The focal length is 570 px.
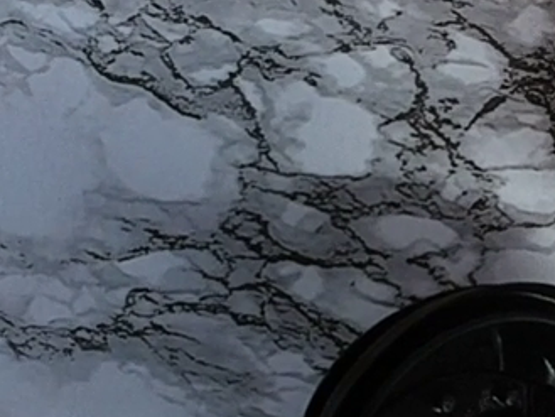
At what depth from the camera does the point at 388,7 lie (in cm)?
14.8

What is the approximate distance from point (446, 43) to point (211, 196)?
0.07 m

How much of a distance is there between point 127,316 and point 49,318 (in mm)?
22

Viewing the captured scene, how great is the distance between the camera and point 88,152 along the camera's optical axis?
144 mm

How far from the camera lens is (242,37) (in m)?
0.15

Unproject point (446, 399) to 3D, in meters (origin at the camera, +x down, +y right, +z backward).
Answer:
(0.041, 0.036, -0.114)

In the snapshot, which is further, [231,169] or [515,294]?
[231,169]

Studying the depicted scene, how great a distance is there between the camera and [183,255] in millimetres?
140

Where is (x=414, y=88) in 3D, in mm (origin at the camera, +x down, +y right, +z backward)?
(-32, 36, -145)

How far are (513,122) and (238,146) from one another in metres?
0.07

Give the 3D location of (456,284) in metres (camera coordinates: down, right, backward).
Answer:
(0.019, 0.045, -0.139)

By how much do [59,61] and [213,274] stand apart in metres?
0.07

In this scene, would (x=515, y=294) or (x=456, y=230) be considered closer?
(x=515, y=294)

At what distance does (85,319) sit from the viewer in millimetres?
139

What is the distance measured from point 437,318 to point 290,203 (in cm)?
5.2

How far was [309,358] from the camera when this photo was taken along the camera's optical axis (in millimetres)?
137

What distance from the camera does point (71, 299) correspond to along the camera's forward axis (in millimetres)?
139

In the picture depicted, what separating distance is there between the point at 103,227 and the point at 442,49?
0.331 ft

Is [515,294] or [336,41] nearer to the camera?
[515,294]

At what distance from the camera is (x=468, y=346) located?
0.11m

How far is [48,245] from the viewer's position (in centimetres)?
14.1
